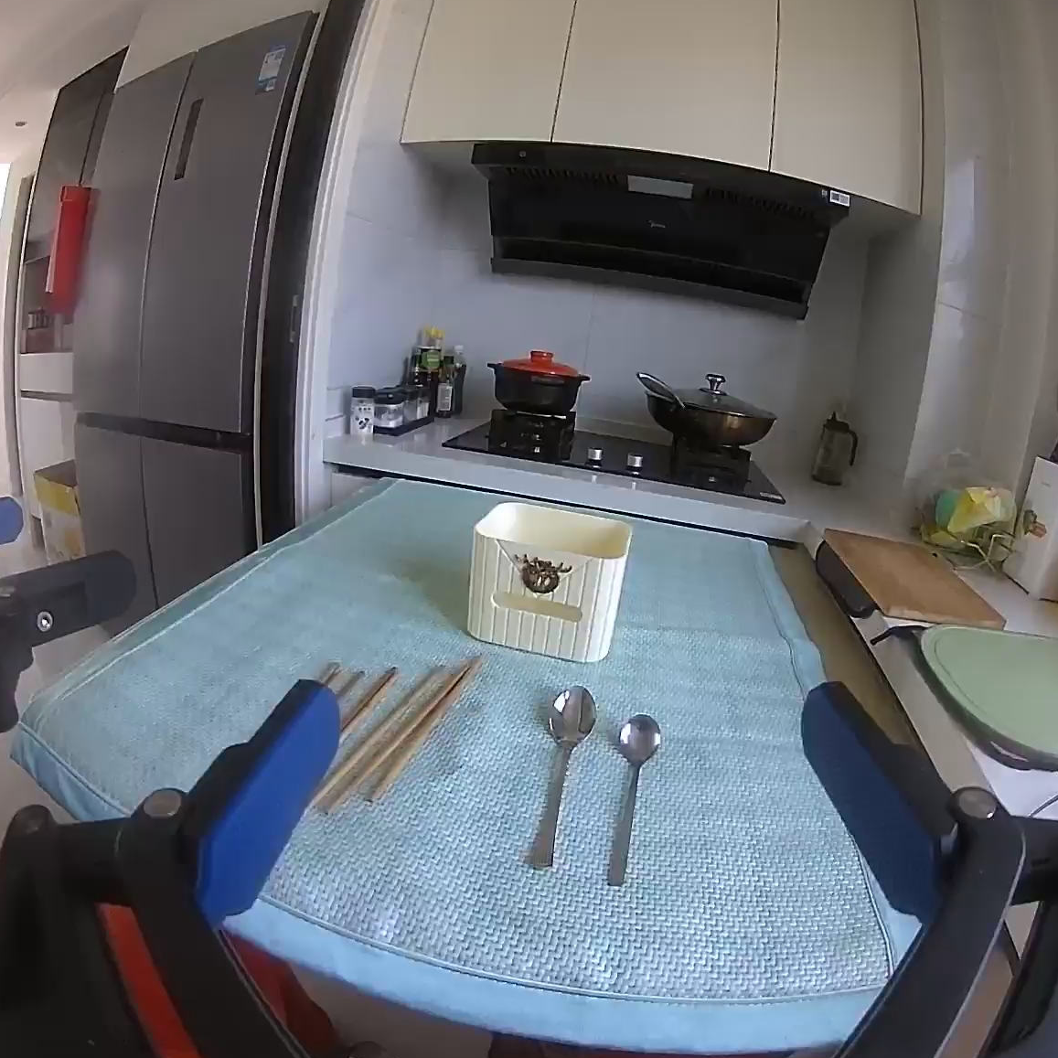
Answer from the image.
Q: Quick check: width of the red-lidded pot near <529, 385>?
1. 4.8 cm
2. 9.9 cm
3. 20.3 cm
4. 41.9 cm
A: 3
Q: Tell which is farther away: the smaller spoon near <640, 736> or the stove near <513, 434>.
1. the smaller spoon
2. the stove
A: 2
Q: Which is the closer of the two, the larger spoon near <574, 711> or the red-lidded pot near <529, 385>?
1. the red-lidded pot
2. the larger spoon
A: 2
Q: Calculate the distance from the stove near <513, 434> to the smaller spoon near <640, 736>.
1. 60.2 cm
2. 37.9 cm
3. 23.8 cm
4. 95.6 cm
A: 4
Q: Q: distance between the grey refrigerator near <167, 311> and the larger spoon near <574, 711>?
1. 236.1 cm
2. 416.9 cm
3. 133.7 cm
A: 3
